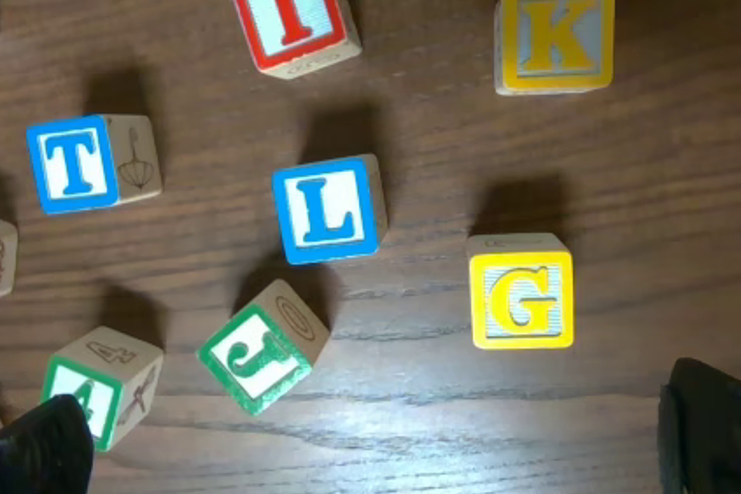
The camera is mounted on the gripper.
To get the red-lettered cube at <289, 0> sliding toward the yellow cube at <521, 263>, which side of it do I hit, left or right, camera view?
left
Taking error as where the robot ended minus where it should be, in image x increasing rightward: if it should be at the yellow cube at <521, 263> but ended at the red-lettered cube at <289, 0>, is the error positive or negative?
negative
